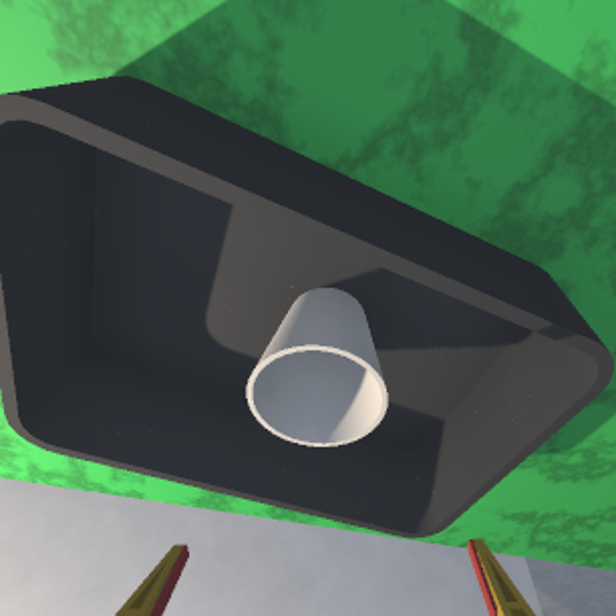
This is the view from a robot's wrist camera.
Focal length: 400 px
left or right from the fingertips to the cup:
Left
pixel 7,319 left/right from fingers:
Left 15 cm
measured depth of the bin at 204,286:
26 cm
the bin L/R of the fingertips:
Left
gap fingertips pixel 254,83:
21 cm
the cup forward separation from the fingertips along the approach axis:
14 cm
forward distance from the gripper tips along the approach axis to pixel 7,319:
7 cm
